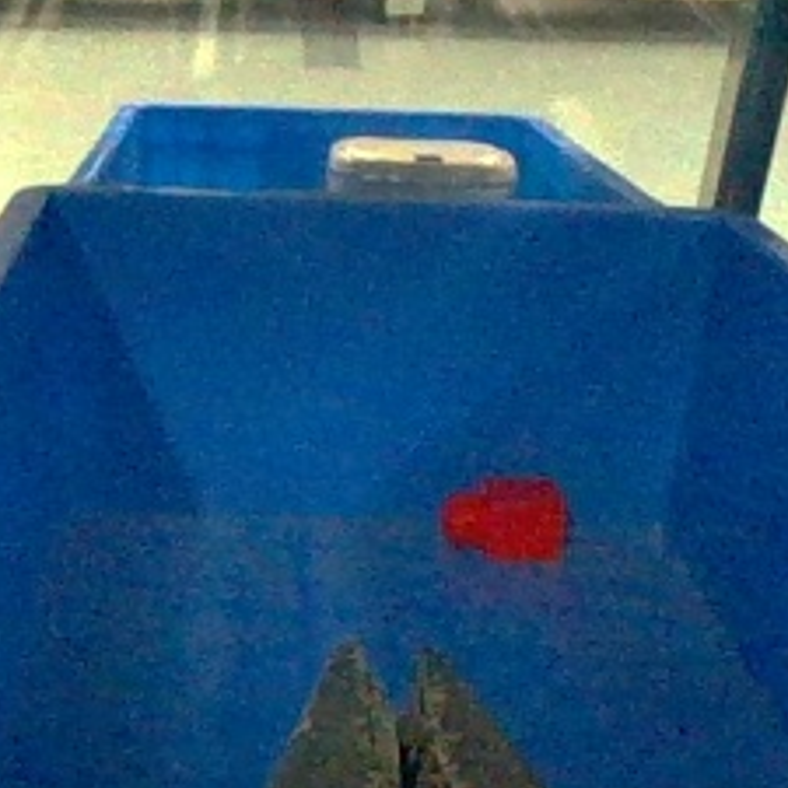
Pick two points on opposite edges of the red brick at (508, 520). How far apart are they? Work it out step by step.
Actual size ~ 6.3 cm
Edges: (443, 520), (569, 520)
Size in the image = 569 - 443 = 126 px
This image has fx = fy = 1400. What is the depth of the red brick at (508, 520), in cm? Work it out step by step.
Depth = focal length * actual size / size in the image = 1400 * 6.3 / 126 = 70.0 cm
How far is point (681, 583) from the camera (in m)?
0.68
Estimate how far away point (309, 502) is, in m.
0.73
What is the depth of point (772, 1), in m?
1.02
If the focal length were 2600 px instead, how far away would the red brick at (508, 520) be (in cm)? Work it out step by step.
Depth = focal length * actual size / size in the image = 2600 * 6.3 / 126 = 130.0 cm
